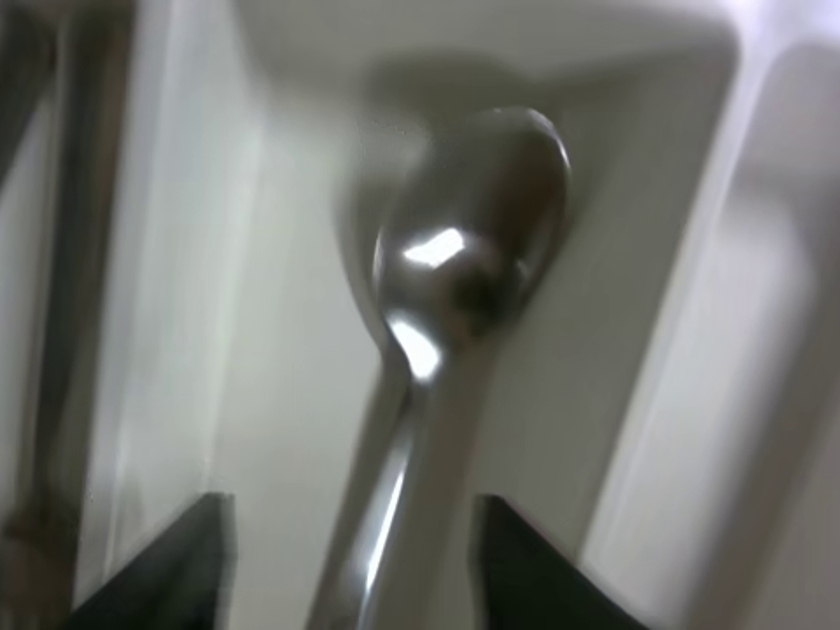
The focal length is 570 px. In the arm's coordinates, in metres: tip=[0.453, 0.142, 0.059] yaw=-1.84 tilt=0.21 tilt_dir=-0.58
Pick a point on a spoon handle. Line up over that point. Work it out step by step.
Spoon handle: at (363, 560)
Spot straight below the gripper: (330, 386)
Error right in the image ~ 0.010 m
Error up in the image ~ -0.055 m
Image right, in the arm's axes = (cos(yaw), sin(yaw)) = (cos(-1.84), sin(-1.84)) = (-0.266, -0.964)
Image up, in the arm's axes = (-sin(yaw), cos(yaw)) = (0.964, -0.266)
Move = error right * image right + error up * image up = 0.010 * (-0.266, -0.964) + (-0.055) * (0.964, -0.266) = (-0.056, 0.005) m
Goal = tip + move = (0.453, 0.142) + (-0.056, 0.005) = (0.397, 0.147) m
Length of the move = sqrt((-0.056)**2 + 0.005**2) = 0.056 m
Lined up already (within 0.02 m)? 0.056 >= 0.02, so no
